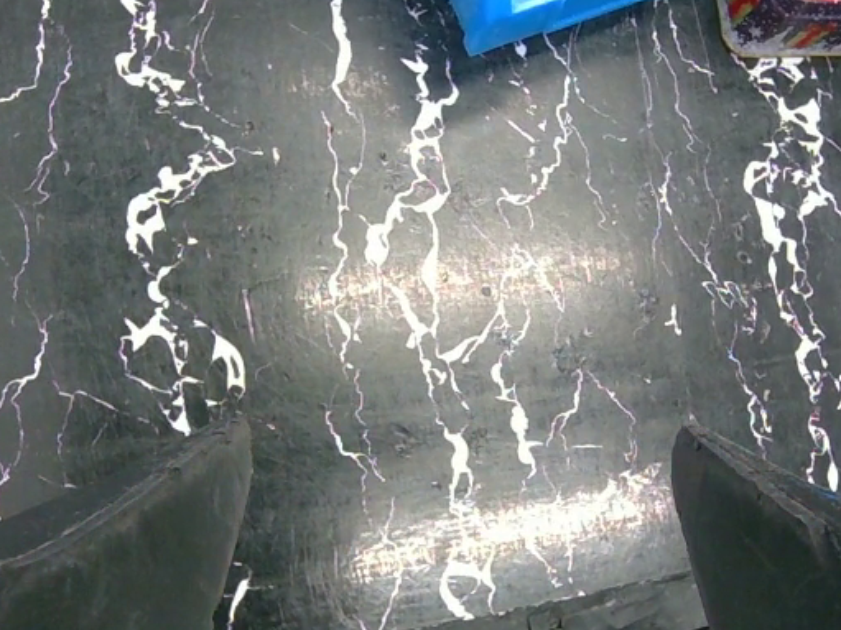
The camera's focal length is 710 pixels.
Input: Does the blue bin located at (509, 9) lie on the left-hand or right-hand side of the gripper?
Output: right
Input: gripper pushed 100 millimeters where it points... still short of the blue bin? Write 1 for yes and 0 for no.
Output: 1
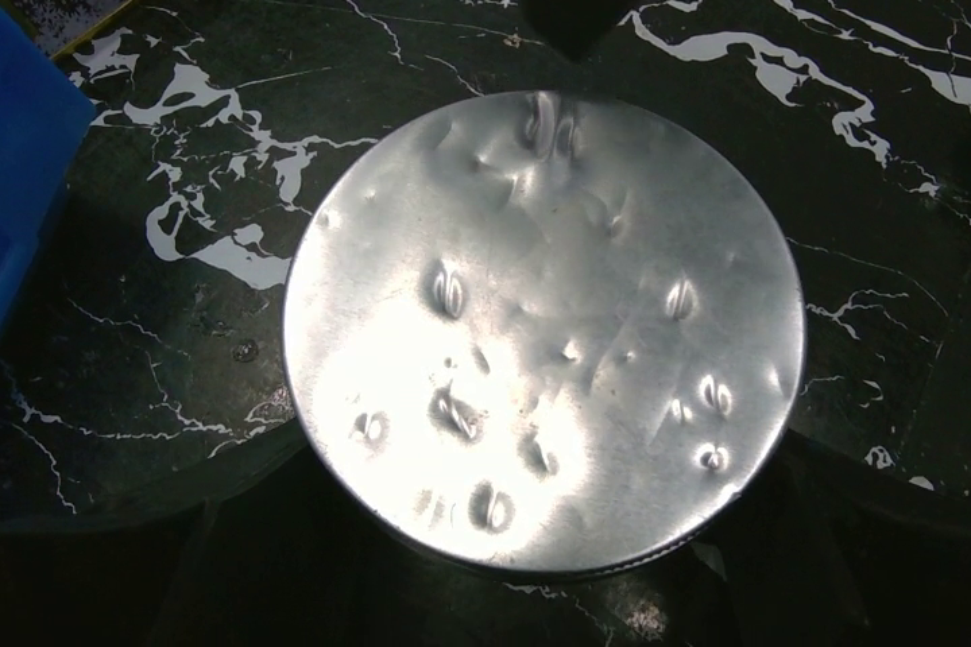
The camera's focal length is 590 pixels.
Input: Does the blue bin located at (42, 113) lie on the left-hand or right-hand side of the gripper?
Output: left
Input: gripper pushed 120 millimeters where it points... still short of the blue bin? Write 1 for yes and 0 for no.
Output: 0
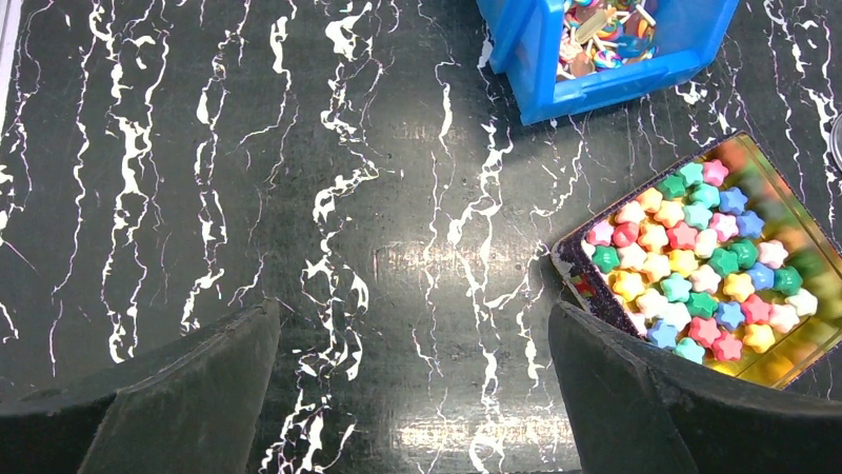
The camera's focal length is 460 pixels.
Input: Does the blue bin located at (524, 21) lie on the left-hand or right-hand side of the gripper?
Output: right
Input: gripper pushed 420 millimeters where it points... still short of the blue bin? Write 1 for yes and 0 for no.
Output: 0
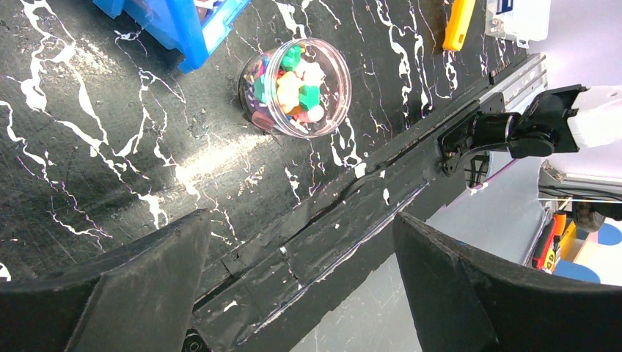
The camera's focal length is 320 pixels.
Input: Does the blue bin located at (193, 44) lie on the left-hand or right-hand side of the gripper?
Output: left
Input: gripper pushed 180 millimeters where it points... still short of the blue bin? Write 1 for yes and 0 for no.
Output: 0
